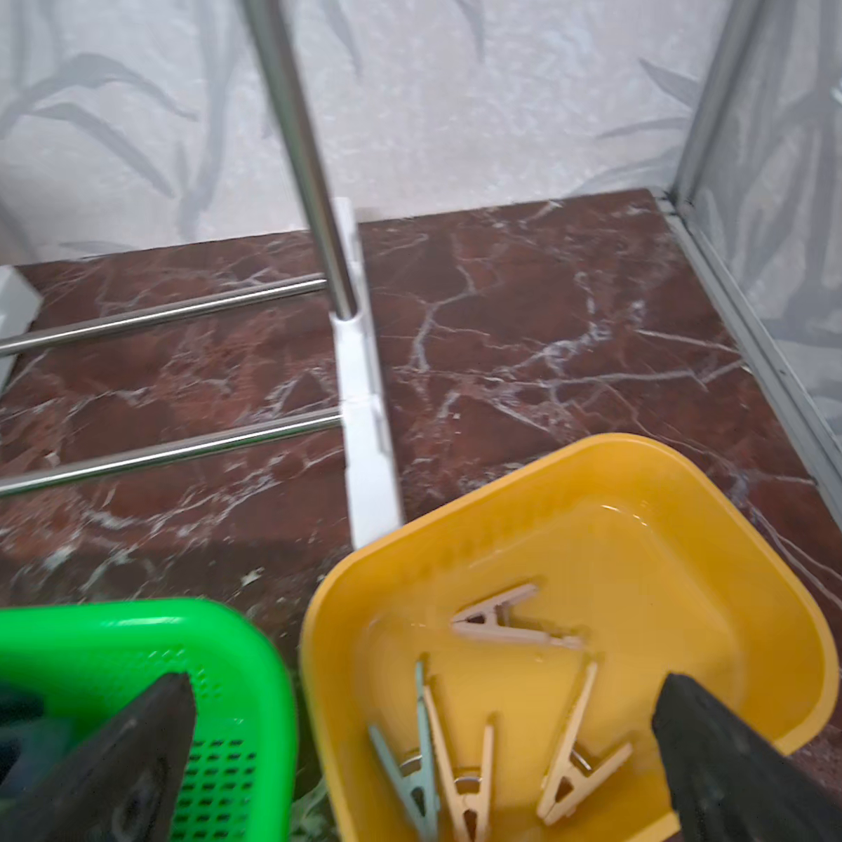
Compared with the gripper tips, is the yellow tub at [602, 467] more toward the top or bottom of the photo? Top.
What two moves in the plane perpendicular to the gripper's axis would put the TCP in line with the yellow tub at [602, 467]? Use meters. 0.115 meters to the right, 0.071 meters down.
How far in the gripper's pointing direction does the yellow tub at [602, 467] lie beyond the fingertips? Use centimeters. About 20.0 centimeters.
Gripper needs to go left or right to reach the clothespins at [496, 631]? Right.
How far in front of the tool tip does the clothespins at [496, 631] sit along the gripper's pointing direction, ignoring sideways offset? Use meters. About 0.141 meters.
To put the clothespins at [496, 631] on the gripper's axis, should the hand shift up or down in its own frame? Down.
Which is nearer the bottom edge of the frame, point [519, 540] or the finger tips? The finger tips.
